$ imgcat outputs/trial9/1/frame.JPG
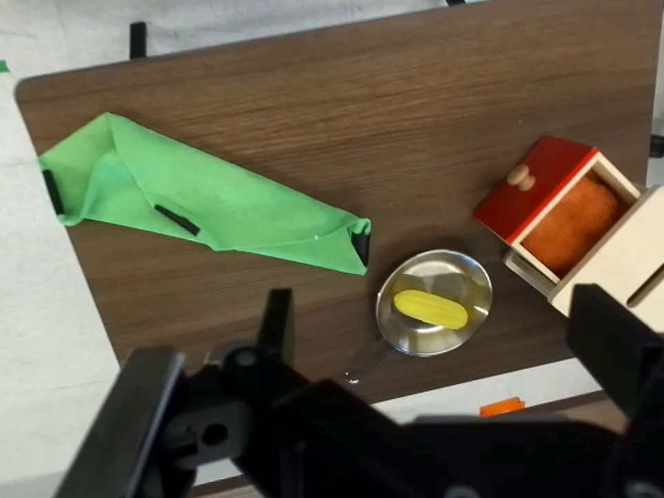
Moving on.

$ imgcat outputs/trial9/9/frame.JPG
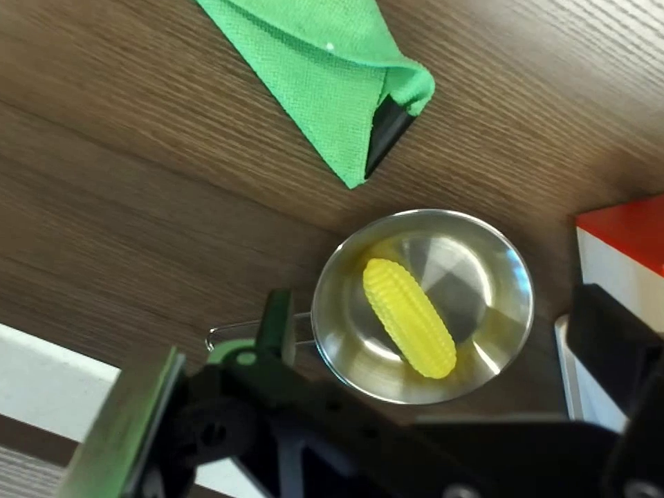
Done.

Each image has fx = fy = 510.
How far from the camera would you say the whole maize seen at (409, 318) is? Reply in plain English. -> 315 mm or so.
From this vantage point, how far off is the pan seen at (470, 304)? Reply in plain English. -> 334 mm from the camera.
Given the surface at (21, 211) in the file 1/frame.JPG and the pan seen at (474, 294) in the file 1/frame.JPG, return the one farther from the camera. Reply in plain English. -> The surface at (21, 211) in the file 1/frame.JPG is deeper.
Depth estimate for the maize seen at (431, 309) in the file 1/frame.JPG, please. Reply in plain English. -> Close to 598 mm.
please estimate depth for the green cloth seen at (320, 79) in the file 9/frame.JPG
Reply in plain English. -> Its depth is about 285 mm.
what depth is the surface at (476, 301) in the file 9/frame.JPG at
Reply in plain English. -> Roughly 333 mm.
